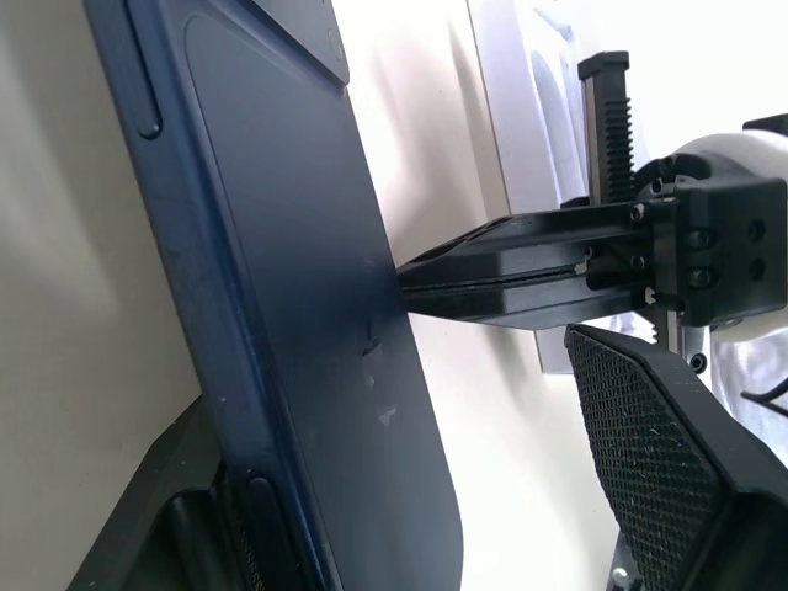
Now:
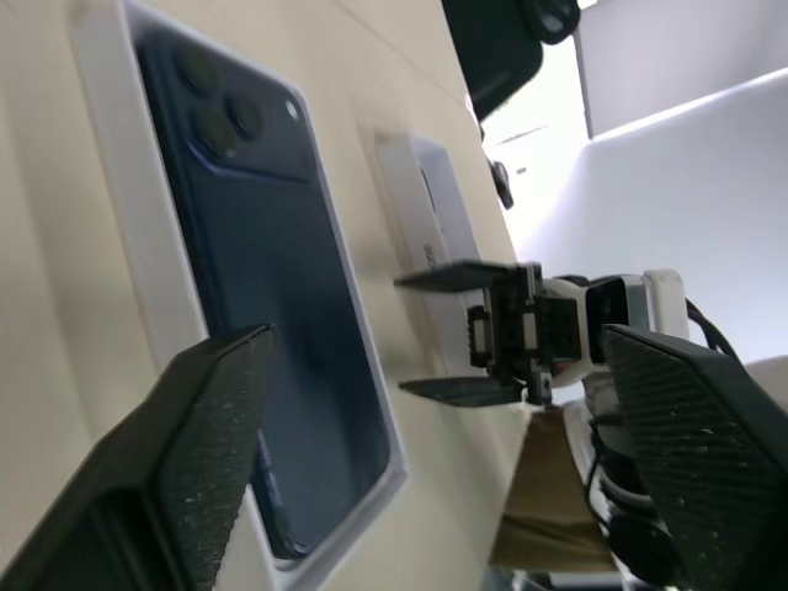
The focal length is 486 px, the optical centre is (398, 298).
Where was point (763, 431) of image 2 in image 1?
on the gripper
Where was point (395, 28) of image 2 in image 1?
out of view
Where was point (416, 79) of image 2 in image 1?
out of view
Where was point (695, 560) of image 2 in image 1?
on the gripper
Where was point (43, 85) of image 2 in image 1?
out of view
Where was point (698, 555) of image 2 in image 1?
on the gripper
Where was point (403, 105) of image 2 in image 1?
out of view
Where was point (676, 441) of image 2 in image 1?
on the gripper
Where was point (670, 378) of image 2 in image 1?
on the gripper
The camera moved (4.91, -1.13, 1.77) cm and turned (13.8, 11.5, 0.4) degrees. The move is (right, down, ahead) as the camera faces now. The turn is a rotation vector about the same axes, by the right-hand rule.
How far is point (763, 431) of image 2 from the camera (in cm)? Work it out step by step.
Same point in image 1: it moves with the camera, so can't triangulate
Depth ~ 6.1 cm
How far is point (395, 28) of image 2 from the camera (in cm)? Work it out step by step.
Same point in image 1: out of view, so can't triangulate
Depth ~ 46.0 cm
